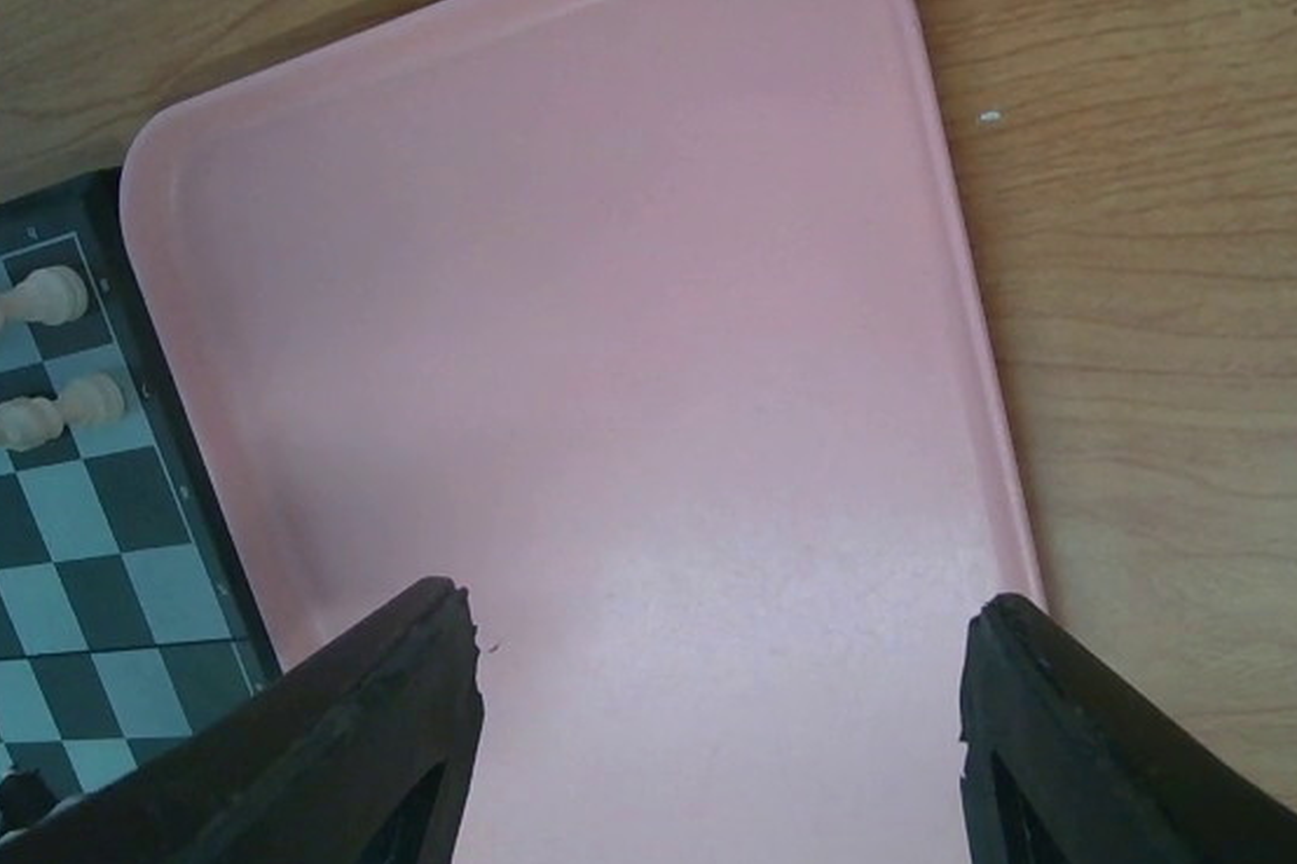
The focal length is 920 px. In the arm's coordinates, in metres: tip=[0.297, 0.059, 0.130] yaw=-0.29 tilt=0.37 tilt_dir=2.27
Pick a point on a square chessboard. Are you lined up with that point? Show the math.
Square chessboard: at (115, 633)
Going straight down, the gripper lands at: (894, 342)
Gap right in the image ≈ -0.241 m
Gap up in the image ≈ -0.115 m
Image right, in the arm's axes = (cos(yaw), sin(yaw)) = (cos(-0.29), sin(-0.29)) = (0.958, -0.286)
Image up, in the arm's axes = (-sin(yaw), cos(yaw)) = (0.286, 0.958)
Move = gap right × image right + gap up × image up = -0.241 × (0.958, -0.286) + (-0.115) × (0.286, 0.958) = (-0.264, -0.041) m
Target = tip + move = (0.297, 0.059) + (-0.264, -0.041) = (0.033, 0.018) m
Length of the move = √((-0.264)² + (-0.041)²) = 0.267 m
Lined up (within 0.02 m)? 0.267 ≥ 0.02, so no
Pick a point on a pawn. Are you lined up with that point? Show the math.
Pawn: at (52, 293)
Going straight down, the gripper lands at: (894, 342)
Gap right in the image ≈ -0.231 m
Gap up in the image ≈ 0.000 m
Image right, in the arm's axes = (cos(yaw), sin(yaw)) = (cos(-0.29), sin(-0.29)) = (0.958, -0.286)
Image up, in the arm's axes = (-sin(yaw), cos(yaw)) = (0.286, 0.958)
Move = gap right × image right + gap up × image up = -0.231 × (0.958, -0.286) + 0.000 × (0.286, 0.958) = (-0.221, 0.066) m
Target = tip + move = (0.297, 0.059) + (-0.221, 0.066) = (0.076, 0.125) m
Length of the move = √((-0.221)² + 0.066²) = 0.231 m
Lined up (within 0.02 m)? 0.231 ≥ 0.02, so no
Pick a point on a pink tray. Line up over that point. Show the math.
Pink tray: at (563, 291)
Going straight down, the gripper lands at: (894, 342)
Gap right in the image ≈ -0.081 m
Gap up in the image ≈ 0.006 m
Image right, in the arm's axes = (cos(yaw), sin(yaw)) = (cos(-0.29), sin(-0.29)) = (0.958, -0.286)
Image up, in the arm's axes = (-sin(yaw), cos(yaw)) = (0.286, 0.958)
Move = gap right × image right + gap up × image up = -0.081 × (0.958, -0.286) + 0.006 × (0.286, 0.958) = (-0.076, 0.029) m
Target = tip + move = (0.297, 0.059) + (-0.076, 0.029) = (0.221, 0.088) m
Length of the move = √((-0.076)² + 0.029²) = 0.081 m
Lined up before moving (within 0.02 m)? 0.081 ≥ 0.02, so no
